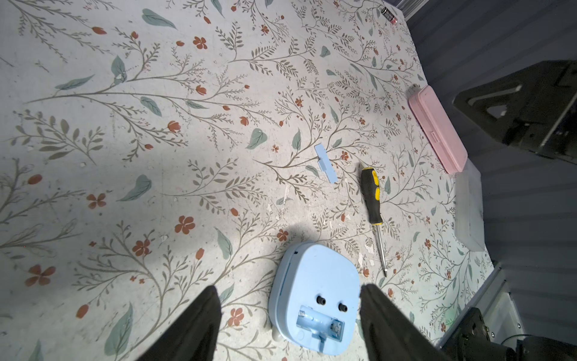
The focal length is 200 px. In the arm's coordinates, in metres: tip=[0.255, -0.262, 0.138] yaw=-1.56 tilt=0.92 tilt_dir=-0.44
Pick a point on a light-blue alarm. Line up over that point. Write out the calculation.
Light-blue alarm: pixel (313, 301)
Where the gripper would land: (224, 275)
Gap right in the image ≈ 0.077 m
Gap up in the image ≈ -0.023 m
Image right, in the arm's axes = (cos(yaw), sin(yaw)) = (cos(-1.56), sin(-1.56)) = (0.011, -1.000)
Image up, in the arm's axes = (-sin(yaw), cos(yaw)) = (1.000, 0.011)
Move = gap right × image right + gap up × image up = 0.077 × (0.011, -1.000) + (-0.023) × (1.000, 0.011) = (-0.022, -0.077) m
Target = tip + move = (0.255, -0.262) + (-0.022, -0.077) = (0.233, -0.339) m
Distance to move = √((-0.022)² + (-0.077)²) = 0.080 m
Lined up already (within 0.02 m)? 0.080 ≥ 0.02, so no
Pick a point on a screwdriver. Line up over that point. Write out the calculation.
Screwdriver: pixel (369, 179)
Where the gripper would land: (224, 275)
Gap right in the image ≈ 0.198 m
Gap up in the image ≈ 0.117 m
Image right, in the arm's axes = (cos(yaw), sin(yaw)) = (cos(-1.56), sin(-1.56)) = (0.011, -1.000)
Image up, in the arm's axes = (-sin(yaw), cos(yaw)) = (1.000, 0.011)
Move = gap right × image right + gap up × image up = 0.198 × (0.011, -1.000) + 0.117 × (1.000, 0.011) = (0.119, -0.197) m
Target = tip + move = (0.255, -0.262) + (0.119, -0.197) = (0.374, -0.459) m
Distance to move = √(0.119² + (-0.197)²) = 0.230 m
Lined up already (within 0.02 m)? 0.230 ≥ 0.02, so no
